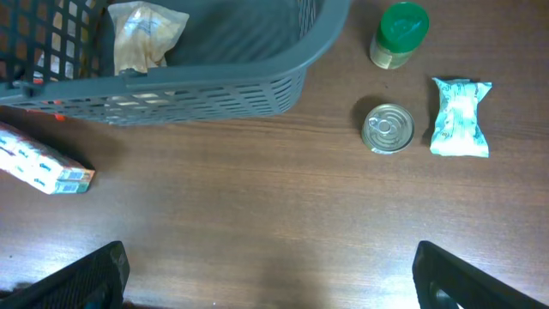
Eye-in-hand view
Reading the photo right to left like a line of Arabic text, do you come to the green-lidded jar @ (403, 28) after or before the photo's centre?
before

If the items were listed from top to bottom as they appear in the image, would the green-lidded jar come before the pale green packet @ (458, 140)?
yes

